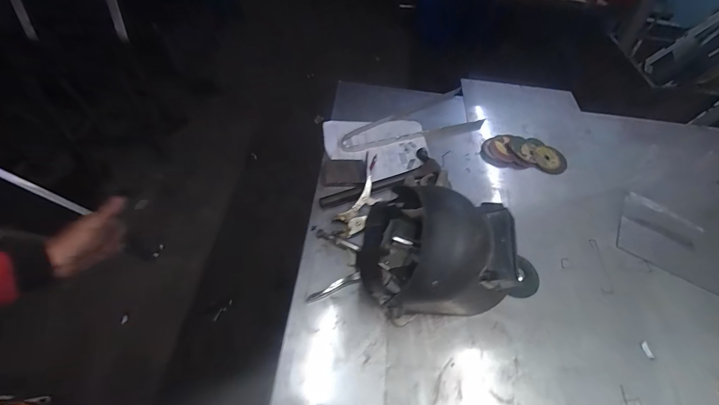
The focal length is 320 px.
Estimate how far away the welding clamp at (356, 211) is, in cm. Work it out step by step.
Opposite edges: (377, 156), (338, 234)
Real size ≈ 20.2 cm
Size in pixels = sqrt((377 - 338)^2 + (234 - 156)^2) = 87 px
Distance from the camera = focal length * real size / size in pixels = 320 * 20.2 / 87 = 74.3 cm
